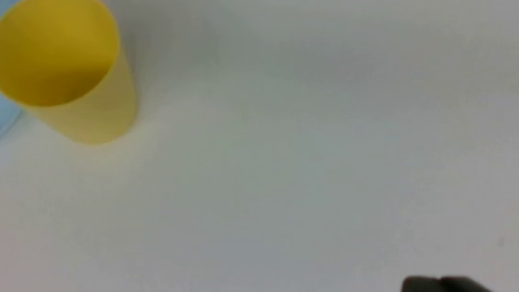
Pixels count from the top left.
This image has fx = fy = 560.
> Teleop here, how wide is the cup so I can set the jaws (inches)?
3.8 in.
> Tell me the distance from the viewpoint to the cup. (in inches)
14.8 in.
